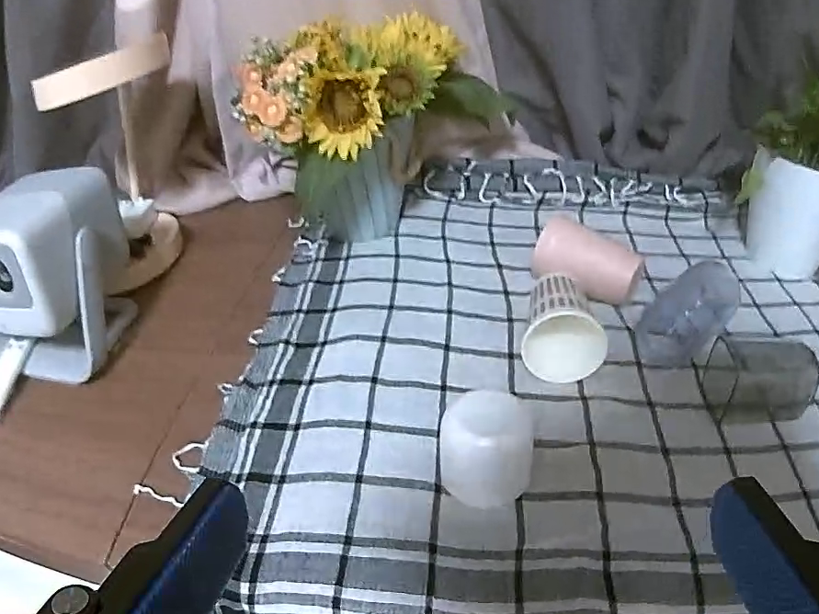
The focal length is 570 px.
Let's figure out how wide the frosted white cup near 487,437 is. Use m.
About 0.06 m
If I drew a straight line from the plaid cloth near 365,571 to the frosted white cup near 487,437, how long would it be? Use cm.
About 12 cm
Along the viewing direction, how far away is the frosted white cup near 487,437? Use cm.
About 36 cm
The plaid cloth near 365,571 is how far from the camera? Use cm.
About 34 cm
